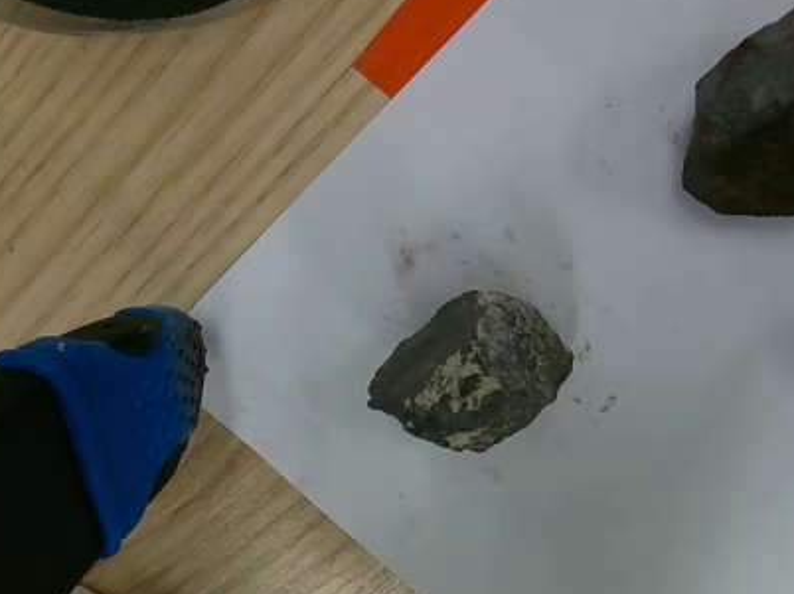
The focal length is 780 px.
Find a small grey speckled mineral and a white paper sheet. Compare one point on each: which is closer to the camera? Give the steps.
Small grey speckled mineral: pixel (482, 368), depth ≈ 9.8 cm
White paper sheet: pixel (672, 555), depth ≈ 13.3 cm
Compare the depths: 9.8 < 13.3
Answer: small grey speckled mineral
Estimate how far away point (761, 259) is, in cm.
11.2
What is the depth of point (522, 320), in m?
0.11
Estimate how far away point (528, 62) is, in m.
0.10
